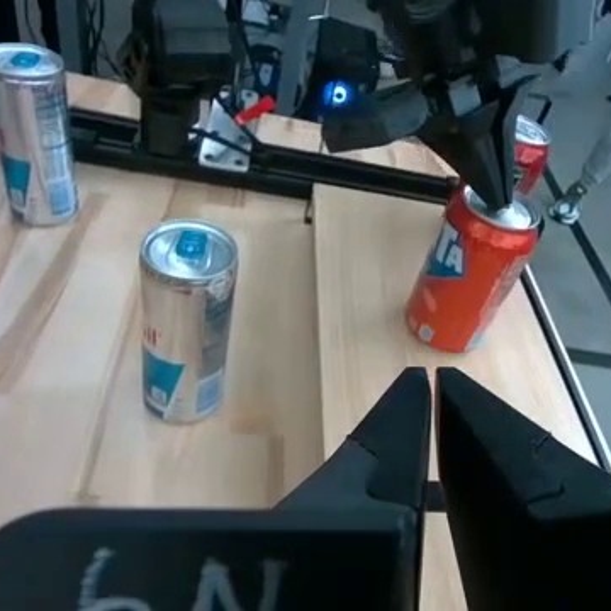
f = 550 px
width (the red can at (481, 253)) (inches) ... 2.5
